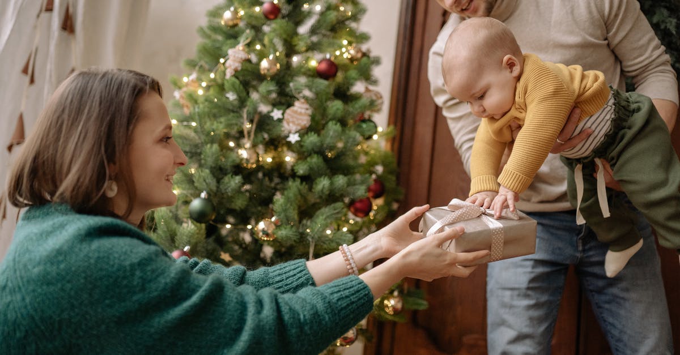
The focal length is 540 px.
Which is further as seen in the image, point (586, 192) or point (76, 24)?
point (76, 24)

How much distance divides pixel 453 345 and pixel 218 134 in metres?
1.38

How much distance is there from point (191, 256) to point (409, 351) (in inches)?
45.7

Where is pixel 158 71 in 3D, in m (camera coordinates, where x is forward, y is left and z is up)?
(2.92, 0.98, 0.57)

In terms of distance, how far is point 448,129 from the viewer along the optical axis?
2.42 metres

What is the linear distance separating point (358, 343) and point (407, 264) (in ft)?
5.28

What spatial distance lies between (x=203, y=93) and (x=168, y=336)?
4.23 ft

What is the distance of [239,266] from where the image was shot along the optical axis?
1354 mm

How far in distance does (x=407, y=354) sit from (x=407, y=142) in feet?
3.25

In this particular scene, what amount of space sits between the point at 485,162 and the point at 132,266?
893 millimetres

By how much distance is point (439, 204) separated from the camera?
8.06 feet

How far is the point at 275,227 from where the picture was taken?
1.92 m

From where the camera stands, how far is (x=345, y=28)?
83.0 inches

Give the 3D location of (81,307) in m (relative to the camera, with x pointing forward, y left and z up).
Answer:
(0.89, 0.42, -0.21)

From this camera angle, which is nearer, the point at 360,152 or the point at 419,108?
the point at 360,152

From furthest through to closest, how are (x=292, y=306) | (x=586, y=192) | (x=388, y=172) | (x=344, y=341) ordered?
(x=388, y=172) > (x=344, y=341) > (x=586, y=192) > (x=292, y=306)

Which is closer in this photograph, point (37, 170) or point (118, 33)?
point (37, 170)

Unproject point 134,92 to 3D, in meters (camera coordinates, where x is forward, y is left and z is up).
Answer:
(1.09, 0.41, 0.17)

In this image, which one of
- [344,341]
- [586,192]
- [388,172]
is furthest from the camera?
[388,172]

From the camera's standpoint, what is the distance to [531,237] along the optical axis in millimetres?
1224

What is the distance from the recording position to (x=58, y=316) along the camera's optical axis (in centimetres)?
89

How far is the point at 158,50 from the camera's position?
2902 millimetres

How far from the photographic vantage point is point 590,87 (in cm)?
125
